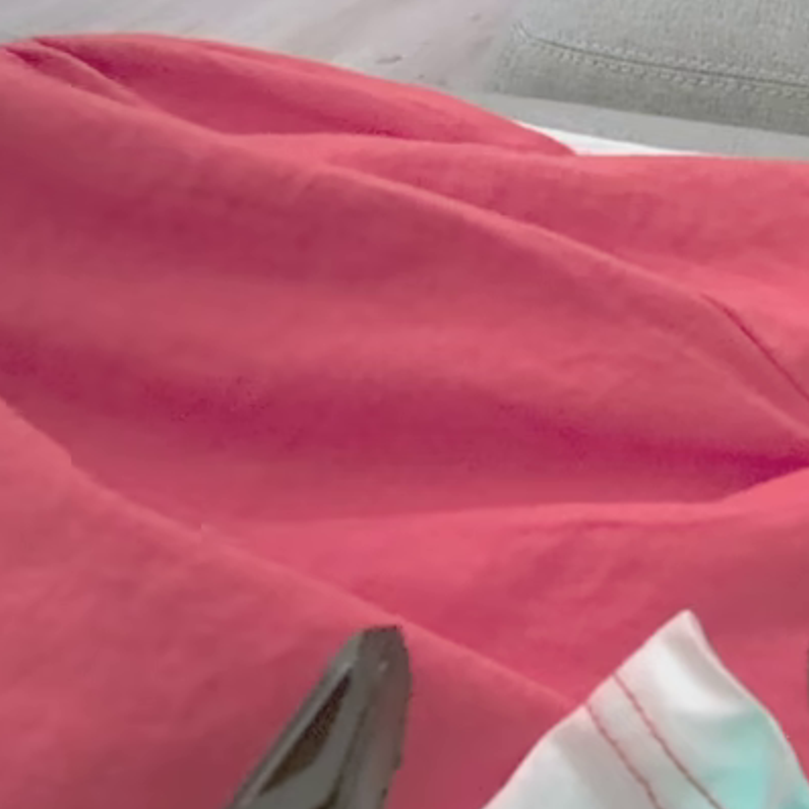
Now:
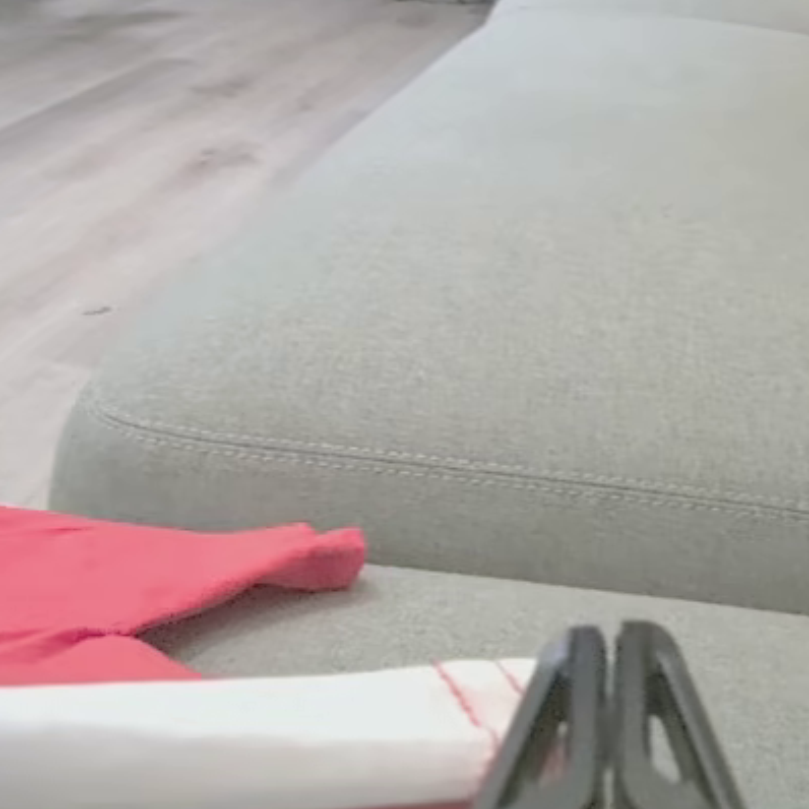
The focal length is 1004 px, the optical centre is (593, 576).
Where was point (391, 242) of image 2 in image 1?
out of view
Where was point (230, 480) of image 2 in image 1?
[665, 104]
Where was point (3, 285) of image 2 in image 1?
[298, 32]
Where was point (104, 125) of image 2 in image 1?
out of view
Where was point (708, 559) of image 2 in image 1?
out of view
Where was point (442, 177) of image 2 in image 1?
out of view
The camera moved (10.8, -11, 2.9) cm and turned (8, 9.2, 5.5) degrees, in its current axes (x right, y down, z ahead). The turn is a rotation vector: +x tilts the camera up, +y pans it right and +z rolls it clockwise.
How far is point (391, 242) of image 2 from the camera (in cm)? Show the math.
Match in image 1: out of view, so can't triangulate
Estimated depth ≈ 58.8 cm
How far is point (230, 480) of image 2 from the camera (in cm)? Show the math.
Match in image 1: (665, 104)
Lens distortion: small
With the camera's turn undone = (665, 104) rotated by (-8, -9.2, -5.5) degrees = (467, 267)
Disparity in x = 467 − 230 = 237 px
Pixels from centre = 467 − 593 = -126 px
Depth = (focal length × move right − pixels from centre × move ahead) ÷ disparity = (1004 × 10.8 − (-126) × 2.9) ÷ 237 = (10843.2 − (-365.4)) ÷ 237 = 11208.6 ÷ 237 = 47.3 cm
